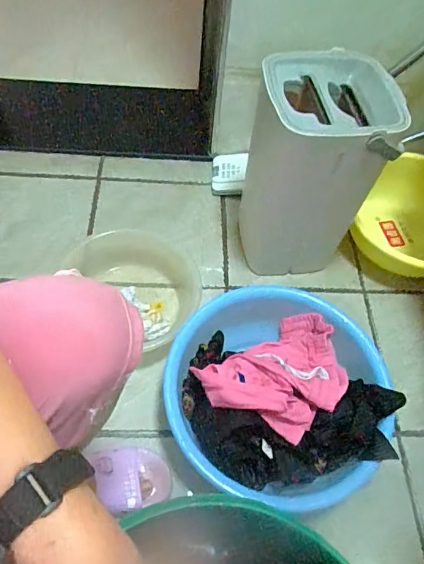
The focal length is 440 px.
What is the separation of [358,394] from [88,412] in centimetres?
47.7

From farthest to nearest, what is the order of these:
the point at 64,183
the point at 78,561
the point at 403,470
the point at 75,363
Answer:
the point at 64,183, the point at 403,470, the point at 75,363, the point at 78,561

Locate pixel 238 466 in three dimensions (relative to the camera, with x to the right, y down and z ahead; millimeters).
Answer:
(39, 279, 670)

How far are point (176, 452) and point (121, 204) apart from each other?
0.589 metres

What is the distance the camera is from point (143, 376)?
0.795m

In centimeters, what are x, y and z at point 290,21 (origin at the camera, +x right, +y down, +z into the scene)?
(15.3, -51.2, 87.0)

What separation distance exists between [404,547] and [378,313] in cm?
42.6

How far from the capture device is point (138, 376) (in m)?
0.793

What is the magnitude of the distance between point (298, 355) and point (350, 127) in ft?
1.254

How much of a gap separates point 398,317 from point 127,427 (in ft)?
1.946

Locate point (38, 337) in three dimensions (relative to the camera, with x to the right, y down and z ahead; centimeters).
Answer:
(-12.8, 4.1, 32.6)

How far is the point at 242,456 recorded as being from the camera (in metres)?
0.673

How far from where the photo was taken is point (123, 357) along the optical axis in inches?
13.13

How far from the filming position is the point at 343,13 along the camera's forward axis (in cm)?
85.6

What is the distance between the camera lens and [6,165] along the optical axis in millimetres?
1011

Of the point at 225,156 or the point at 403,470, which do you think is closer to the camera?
the point at 403,470

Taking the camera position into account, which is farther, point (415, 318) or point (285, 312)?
point (415, 318)

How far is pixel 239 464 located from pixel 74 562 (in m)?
0.465

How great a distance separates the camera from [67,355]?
0.325 meters

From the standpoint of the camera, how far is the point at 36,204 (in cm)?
98.6

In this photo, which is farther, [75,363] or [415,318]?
[415,318]

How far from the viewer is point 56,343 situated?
32.6 centimetres

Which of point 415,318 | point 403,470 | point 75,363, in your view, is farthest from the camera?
point 415,318
